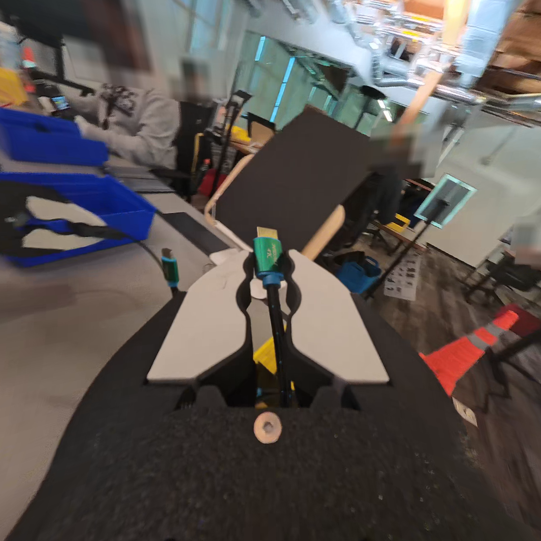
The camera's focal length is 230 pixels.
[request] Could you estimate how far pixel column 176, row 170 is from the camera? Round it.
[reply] 140 centimeters
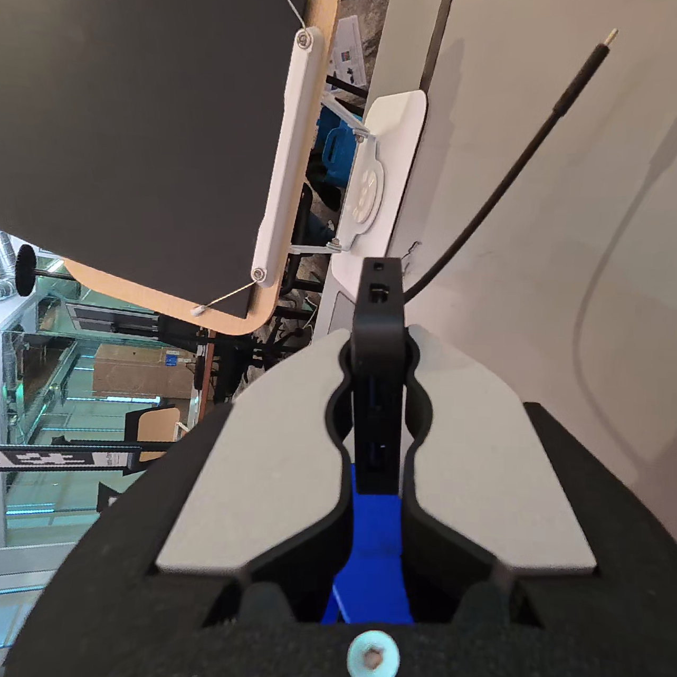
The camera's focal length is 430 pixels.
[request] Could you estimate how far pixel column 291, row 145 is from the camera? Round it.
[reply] 37 centimeters
